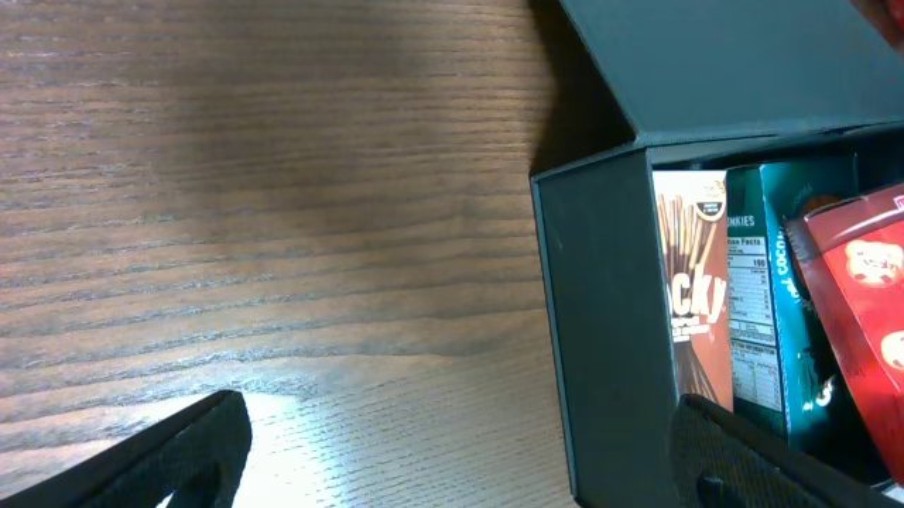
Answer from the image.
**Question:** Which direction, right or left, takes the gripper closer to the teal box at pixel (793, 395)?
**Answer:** right

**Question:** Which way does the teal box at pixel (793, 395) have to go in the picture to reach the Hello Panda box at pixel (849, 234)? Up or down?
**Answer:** up

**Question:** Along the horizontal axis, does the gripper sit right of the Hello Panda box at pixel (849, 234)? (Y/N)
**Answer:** N

